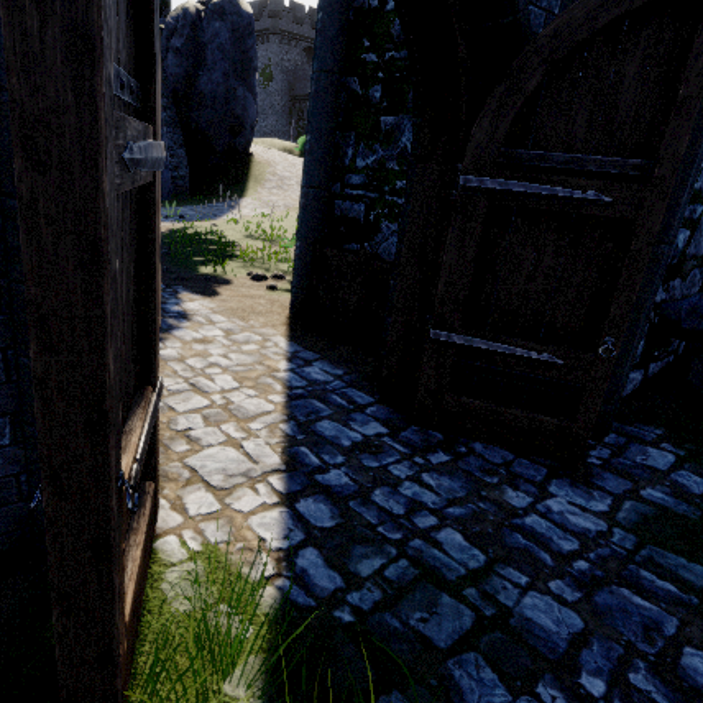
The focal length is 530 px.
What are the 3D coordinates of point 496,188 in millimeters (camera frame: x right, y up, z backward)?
(1014, 1174, -3930)

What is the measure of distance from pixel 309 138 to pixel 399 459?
14.7 ft

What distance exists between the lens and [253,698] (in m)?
2.12

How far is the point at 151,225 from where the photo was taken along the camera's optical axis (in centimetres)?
230

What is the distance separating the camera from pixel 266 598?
263 centimetres

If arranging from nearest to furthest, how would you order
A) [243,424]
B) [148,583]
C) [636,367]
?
[148,583]
[243,424]
[636,367]

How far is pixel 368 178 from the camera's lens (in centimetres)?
641

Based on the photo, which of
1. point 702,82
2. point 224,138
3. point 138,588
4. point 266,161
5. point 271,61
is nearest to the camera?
point 138,588

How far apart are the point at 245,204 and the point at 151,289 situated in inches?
848

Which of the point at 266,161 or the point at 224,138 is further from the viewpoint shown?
the point at 266,161

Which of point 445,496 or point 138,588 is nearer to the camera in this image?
point 138,588

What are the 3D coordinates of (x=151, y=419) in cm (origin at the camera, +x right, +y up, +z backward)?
(-95, -32, -237)

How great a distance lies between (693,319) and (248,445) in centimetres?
402

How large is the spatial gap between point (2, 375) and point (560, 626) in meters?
3.05

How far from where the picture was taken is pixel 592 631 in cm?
281

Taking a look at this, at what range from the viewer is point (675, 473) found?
172 inches

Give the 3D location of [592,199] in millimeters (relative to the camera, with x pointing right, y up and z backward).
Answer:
(1614, 1037, -3807)

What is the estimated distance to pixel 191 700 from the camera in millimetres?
2064

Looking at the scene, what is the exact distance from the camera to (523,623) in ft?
9.11

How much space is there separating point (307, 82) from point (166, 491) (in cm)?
6129

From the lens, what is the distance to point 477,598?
289 centimetres

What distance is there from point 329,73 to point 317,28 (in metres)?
0.52

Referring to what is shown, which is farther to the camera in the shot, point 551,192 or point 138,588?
point 551,192
